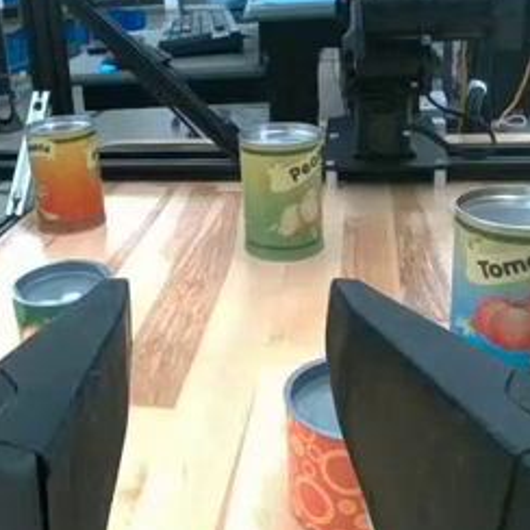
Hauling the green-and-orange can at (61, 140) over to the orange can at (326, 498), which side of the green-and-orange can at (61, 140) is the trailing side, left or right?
Left.
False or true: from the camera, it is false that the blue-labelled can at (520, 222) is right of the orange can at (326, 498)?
False.
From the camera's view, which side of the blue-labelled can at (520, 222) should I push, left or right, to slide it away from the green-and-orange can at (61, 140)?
Left.
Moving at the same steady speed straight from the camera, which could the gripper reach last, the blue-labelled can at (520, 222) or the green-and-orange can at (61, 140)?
The green-and-orange can.
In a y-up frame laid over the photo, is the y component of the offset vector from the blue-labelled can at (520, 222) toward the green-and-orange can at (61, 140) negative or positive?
Positive.
